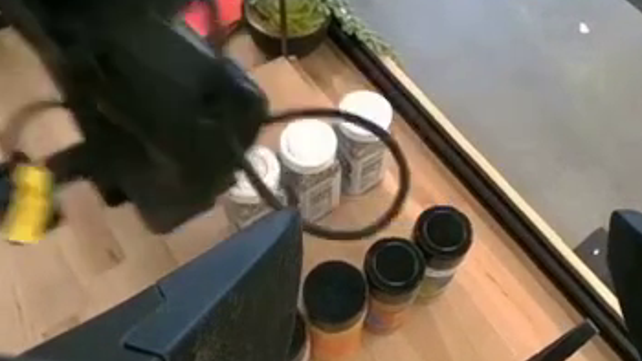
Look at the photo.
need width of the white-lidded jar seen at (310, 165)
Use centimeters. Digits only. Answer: 4.5
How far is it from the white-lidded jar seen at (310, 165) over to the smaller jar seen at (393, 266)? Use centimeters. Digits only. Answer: 10.3
